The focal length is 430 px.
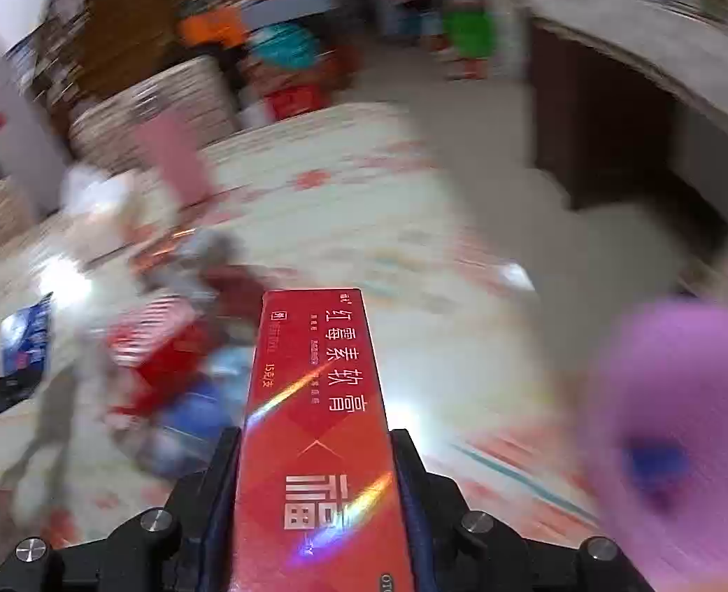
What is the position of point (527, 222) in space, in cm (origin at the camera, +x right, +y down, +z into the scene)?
(62.2, -28.3, 153.1)

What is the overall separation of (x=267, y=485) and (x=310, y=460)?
0.041 feet

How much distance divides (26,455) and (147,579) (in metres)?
0.412

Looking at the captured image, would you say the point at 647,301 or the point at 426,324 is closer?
the point at 426,324

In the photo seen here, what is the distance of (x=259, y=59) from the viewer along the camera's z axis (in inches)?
89.08

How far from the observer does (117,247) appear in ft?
1.734

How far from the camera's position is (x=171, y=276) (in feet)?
1.173

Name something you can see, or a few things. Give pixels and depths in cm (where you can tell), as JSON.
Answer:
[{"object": "blue carton", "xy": [28, 341], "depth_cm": 31.8}, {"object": "long red box", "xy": [313, 376], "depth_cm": 12.7}, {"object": "round purple bin", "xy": [698, 446]}]

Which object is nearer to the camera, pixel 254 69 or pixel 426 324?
pixel 426 324

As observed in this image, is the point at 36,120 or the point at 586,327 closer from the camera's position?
the point at 586,327

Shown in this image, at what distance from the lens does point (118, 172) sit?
0.958m

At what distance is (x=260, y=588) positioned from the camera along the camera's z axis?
6.9 centimetres

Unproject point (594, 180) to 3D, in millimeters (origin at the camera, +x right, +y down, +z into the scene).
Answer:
(887, -447, 1437)

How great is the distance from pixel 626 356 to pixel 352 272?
24.6cm

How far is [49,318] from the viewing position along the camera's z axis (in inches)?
13.57

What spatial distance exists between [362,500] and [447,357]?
23.0 centimetres

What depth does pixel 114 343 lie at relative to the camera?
12.49 inches

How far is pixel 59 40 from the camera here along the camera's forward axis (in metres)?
2.639
